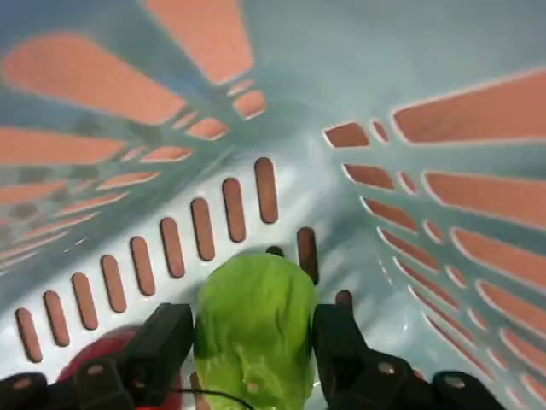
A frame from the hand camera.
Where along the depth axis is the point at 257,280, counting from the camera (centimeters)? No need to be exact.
Its depth is about 14 centimeters.

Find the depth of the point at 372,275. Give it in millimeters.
It's roughly 201 millimeters from the lens.

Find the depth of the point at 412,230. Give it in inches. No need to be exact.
Estimated at 5 inches.

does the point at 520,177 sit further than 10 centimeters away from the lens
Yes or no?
no

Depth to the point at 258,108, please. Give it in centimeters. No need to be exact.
That's 14 centimeters.

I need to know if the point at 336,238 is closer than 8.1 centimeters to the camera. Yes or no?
no

